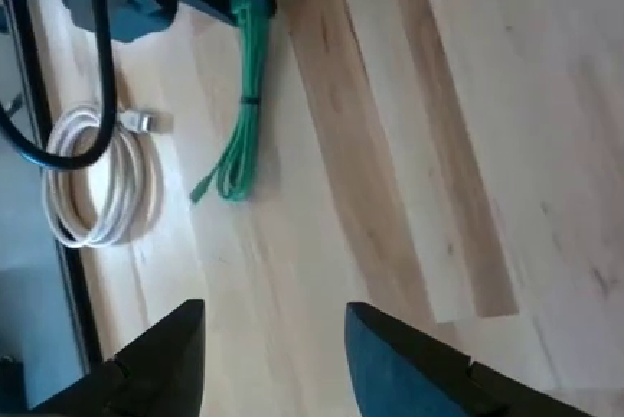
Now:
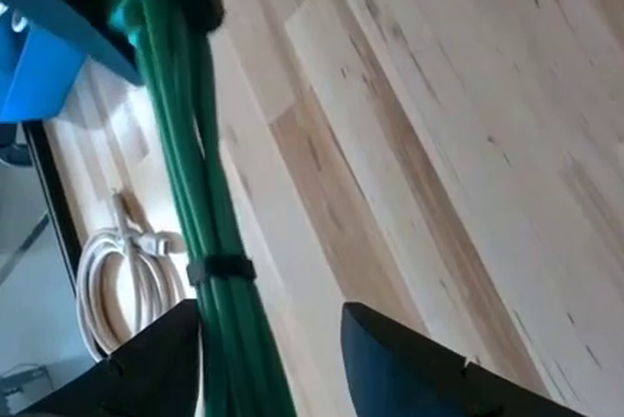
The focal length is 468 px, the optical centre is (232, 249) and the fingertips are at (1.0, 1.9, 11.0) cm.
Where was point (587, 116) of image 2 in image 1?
[607, 9]
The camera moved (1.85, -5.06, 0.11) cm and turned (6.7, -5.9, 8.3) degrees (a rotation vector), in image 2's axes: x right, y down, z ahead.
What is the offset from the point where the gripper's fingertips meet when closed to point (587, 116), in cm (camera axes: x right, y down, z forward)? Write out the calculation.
In image 1: (607, 9)
Lens distortion: small
With the camera's turn undone = (607, 9) rotated by (-6.7, 5.9, -8.3) degrees = (629, 2)
Shift in y = 2 - 116 = -114 px
Pixels from centre = 2 - 249 = -247 px
Depth = (focal length * move down - pixels from centre * move ahead) / shift = (468 * (-5.06) - (-247) * 0.11) / (-114) = (-2368.08 - (-27.17)) / (-114) = -2340.91 / (-114) = 20.5 cm
Right of the camera: about 15.8 cm
Down from the camera: about -5.9 cm
Offset = (right, down, depth) - fingertips = (15.8, -5.9, 20.5) - (1.0, 1.9, 11.0) = (14.8, -7.8, 9.5) cm
Would the fingertips close on that exact spot? no
